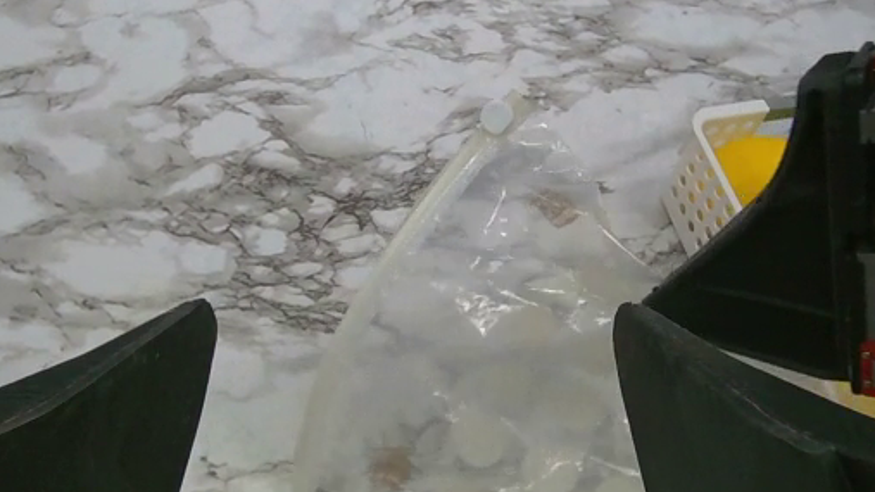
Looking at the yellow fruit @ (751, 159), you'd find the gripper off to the left in this shot.
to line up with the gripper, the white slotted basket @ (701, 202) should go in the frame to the left.
